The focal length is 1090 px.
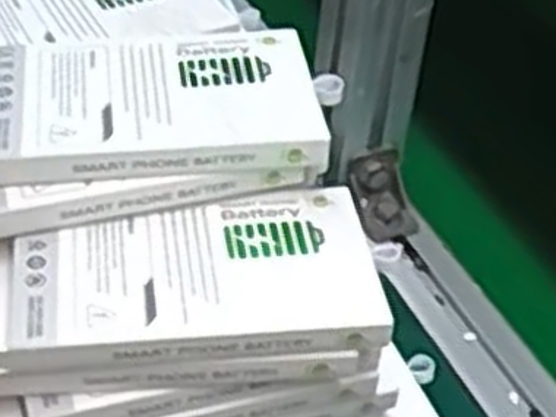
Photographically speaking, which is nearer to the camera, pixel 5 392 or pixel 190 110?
pixel 5 392

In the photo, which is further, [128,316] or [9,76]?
[9,76]

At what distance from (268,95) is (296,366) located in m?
0.11

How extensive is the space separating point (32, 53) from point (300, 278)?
5.94 inches

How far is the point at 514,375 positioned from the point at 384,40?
0.562 ft

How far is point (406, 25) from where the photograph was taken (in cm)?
53.5

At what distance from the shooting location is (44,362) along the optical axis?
36.9 centimetres

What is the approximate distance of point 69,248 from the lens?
0.40 meters

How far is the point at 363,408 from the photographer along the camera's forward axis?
1.424 feet

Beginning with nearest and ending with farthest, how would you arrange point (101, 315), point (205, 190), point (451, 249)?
1. point (101, 315)
2. point (205, 190)
3. point (451, 249)

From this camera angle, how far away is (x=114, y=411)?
15.20 inches

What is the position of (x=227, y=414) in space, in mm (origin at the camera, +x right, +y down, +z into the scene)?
(-19, 76, 405)

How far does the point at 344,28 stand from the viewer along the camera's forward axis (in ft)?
1.76

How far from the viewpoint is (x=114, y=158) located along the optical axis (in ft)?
1.31

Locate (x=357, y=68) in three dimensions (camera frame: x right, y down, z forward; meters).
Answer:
(0.039, -0.069, 0.543)

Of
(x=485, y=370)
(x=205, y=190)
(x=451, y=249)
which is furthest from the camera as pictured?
(x=451, y=249)

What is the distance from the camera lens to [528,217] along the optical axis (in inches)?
24.58

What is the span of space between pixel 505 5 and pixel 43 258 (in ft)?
1.03

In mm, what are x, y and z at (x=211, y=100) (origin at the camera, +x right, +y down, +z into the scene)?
(-26, -42, 425)

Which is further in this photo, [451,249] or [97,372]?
[451,249]

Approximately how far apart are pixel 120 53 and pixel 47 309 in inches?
4.82

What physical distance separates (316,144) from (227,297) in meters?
0.07

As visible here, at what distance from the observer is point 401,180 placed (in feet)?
1.92
